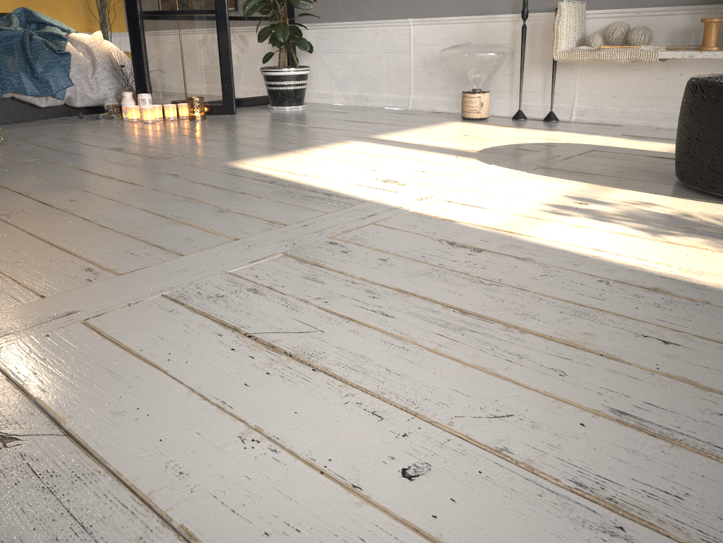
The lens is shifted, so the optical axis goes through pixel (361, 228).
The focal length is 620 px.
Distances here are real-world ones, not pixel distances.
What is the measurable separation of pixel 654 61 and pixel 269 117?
2270 millimetres

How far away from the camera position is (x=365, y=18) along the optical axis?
446 cm

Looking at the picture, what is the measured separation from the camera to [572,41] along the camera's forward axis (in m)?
3.31

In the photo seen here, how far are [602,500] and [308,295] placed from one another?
0.68m

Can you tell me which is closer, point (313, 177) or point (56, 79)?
point (313, 177)

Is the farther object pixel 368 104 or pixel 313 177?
pixel 368 104

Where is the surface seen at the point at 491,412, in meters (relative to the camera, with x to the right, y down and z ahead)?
(0.17, 0.24, 0.82)

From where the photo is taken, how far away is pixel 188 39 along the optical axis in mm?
4033

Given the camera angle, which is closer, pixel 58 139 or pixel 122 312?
pixel 122 312

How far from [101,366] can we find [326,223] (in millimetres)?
813

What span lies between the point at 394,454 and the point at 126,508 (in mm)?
300

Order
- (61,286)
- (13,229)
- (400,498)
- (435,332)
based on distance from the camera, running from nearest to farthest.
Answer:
(400,498) < (435,332) < (61,286) < (13,229)

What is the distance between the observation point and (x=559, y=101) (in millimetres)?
3624

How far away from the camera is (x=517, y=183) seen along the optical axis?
210 centimetres

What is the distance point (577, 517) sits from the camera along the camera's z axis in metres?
0.64

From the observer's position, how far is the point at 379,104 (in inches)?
178

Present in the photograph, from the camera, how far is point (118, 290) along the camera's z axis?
4.12ft

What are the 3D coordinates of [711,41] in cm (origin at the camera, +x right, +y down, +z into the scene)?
(157, -84, 281)

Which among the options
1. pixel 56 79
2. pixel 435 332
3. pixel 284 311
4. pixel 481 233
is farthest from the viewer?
pixel 56 79

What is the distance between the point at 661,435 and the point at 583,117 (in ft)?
9.98

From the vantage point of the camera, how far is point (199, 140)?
3.17 meters

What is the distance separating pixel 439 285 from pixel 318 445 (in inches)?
21.5

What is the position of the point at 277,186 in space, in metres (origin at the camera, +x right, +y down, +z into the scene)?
(-0.29, -0.14, 2.13)
